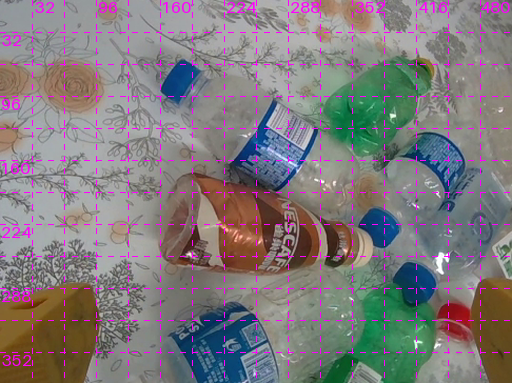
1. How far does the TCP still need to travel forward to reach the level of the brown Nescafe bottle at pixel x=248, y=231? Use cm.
13.6 cm.
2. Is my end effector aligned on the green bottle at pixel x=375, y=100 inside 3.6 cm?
No.
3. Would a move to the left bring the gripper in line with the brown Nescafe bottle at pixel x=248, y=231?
Yes.
